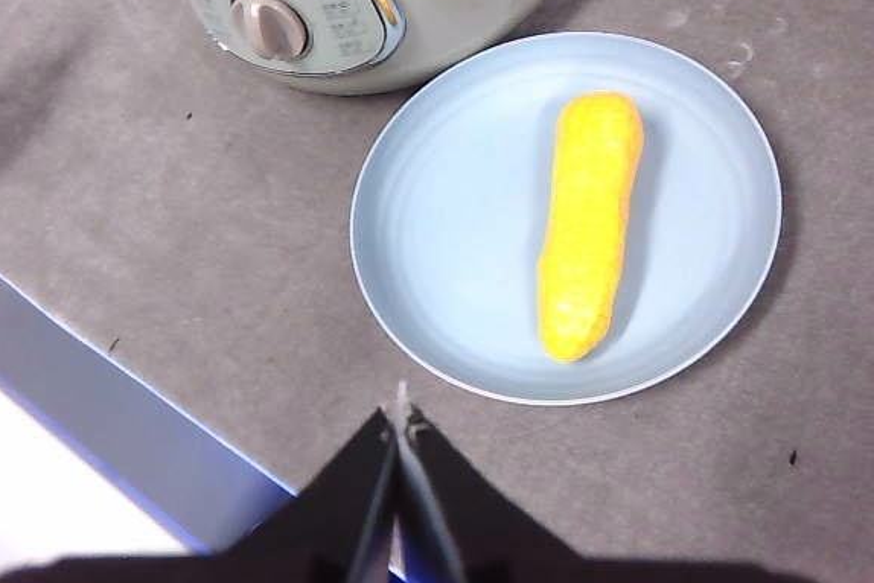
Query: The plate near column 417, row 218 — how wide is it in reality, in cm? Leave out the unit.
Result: 19.8
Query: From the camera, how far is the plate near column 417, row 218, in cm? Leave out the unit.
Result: 36.3
